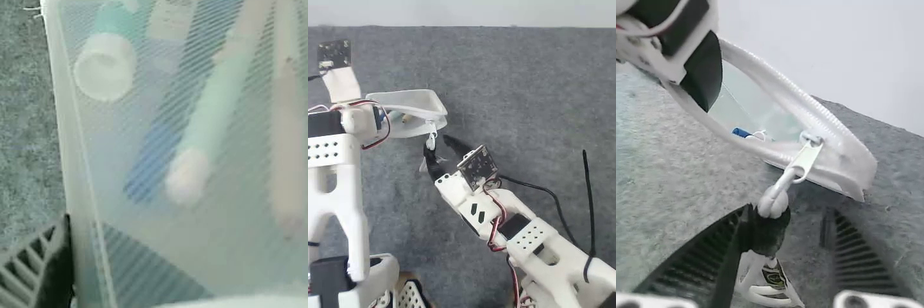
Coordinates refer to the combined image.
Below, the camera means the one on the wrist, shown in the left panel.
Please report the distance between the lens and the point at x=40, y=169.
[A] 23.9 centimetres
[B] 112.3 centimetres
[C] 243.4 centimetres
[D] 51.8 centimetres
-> A
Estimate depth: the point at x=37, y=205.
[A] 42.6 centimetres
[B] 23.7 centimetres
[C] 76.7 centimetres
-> B
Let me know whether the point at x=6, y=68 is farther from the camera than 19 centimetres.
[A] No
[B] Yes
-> B
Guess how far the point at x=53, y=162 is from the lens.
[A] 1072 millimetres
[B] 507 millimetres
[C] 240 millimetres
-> C
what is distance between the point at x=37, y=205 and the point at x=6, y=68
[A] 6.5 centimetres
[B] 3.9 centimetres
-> A
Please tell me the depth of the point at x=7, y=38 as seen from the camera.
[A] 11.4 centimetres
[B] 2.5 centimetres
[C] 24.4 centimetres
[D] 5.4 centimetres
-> C
